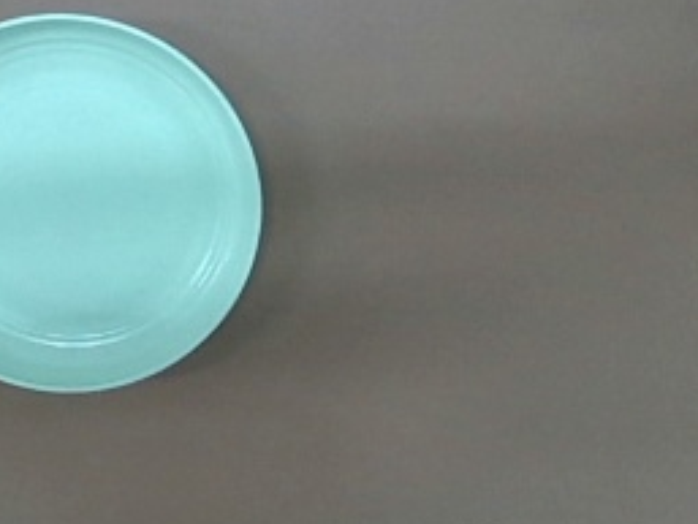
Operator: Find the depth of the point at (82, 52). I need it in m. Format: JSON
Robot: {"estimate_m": 0.516}
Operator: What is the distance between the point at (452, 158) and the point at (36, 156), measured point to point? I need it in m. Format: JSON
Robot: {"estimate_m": 0.218}
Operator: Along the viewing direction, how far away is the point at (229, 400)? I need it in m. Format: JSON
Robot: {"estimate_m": 0.587}
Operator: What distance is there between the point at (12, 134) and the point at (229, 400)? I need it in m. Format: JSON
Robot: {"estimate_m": 0.188}
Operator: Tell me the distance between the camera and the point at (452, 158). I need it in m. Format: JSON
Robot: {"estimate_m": 0.564}
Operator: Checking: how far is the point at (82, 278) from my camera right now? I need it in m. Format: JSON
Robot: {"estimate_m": 0.552}
